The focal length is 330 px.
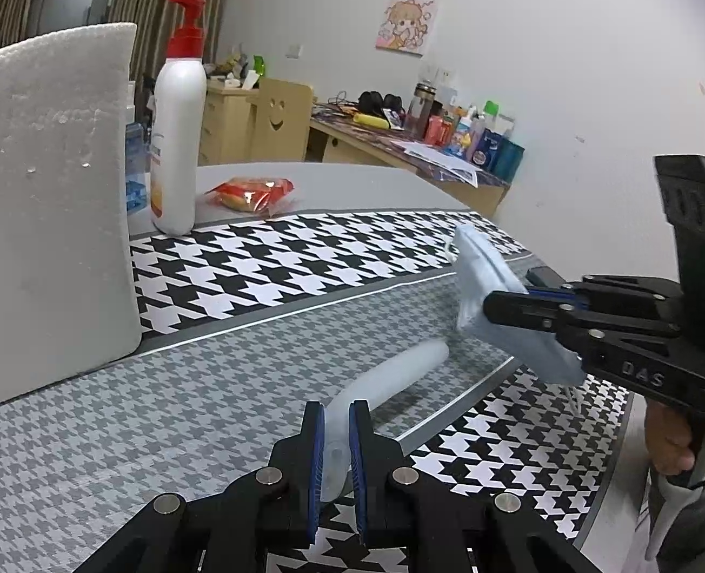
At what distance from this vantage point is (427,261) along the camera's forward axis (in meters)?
0.328

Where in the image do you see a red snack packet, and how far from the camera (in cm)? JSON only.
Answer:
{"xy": [252, 192], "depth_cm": 30.0}

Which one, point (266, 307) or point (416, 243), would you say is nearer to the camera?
point (266, 307)

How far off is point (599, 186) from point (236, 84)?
5.829ft

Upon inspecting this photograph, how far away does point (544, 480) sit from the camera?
15.4 cm

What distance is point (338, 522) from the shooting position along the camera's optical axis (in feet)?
0.377

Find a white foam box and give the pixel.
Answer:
(17, 213)

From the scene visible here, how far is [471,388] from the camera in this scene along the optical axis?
7.97 inches

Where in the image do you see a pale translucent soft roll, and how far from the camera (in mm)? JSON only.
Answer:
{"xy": [395, 371], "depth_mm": 145}

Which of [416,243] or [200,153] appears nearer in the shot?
[416,243]

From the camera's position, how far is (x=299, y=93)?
90.3 centimetres

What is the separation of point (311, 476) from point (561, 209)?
1184 millimetres

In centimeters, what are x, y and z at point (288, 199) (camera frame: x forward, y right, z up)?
(35.2, -6.9, 9.6)

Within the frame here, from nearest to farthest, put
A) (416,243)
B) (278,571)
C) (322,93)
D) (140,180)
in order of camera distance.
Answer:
(278,571)
(140,180)
(416,243)
(322,93)

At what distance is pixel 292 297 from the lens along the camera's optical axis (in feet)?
0.737

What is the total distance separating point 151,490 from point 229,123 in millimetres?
1738

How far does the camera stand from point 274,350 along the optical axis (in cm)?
18.3

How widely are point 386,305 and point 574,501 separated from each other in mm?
198

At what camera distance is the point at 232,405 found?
0.147 meters

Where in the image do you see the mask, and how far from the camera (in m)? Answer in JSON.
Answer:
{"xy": [487, 281], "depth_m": 0.183}

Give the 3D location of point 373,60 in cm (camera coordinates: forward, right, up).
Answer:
(137.0, 11.7, 112.5)
